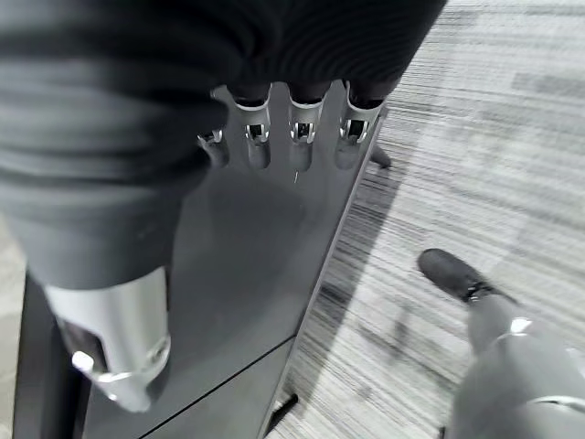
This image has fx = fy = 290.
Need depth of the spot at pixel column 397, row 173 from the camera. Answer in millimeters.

629 mm

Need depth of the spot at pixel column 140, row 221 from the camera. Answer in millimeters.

60 mm

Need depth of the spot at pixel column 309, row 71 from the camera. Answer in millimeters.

78 mm

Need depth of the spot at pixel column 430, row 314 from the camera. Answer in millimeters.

593 mm

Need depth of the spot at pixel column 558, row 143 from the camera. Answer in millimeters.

486 mm

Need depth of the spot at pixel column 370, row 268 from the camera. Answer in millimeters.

660 mm

